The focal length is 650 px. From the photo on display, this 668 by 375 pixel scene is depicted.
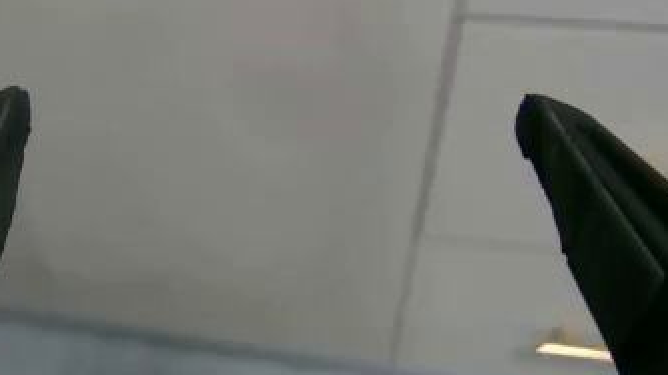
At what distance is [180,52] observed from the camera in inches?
16.85

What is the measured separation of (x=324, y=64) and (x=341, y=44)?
19mm

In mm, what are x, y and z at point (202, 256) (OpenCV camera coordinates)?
(-116, 60, 572)

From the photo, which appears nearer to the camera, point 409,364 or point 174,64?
point 174,64

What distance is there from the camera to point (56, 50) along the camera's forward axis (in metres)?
0.434

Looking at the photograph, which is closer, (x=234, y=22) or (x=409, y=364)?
(x=234, y=22)

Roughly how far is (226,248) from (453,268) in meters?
0.186

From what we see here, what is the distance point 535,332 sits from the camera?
0.591 metres

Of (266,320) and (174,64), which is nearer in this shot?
(174,64)

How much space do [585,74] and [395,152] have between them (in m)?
0.128

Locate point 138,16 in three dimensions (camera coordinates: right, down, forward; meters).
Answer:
(-0.129, -0.113, 0.412)

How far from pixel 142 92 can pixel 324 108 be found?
0.430ft

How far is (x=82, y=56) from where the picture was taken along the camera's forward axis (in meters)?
0.436

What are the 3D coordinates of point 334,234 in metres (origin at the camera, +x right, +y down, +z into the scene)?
(-0.002, 0.037, 0.533)

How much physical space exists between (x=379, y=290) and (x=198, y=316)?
0.184 meters

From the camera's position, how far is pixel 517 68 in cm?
41.9

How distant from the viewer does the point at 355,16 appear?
40.2 centimetres

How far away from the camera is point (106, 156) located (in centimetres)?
50.0

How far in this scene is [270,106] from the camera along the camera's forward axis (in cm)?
45.4

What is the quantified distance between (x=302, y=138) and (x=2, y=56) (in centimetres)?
22.7

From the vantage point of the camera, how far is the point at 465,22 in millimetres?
401
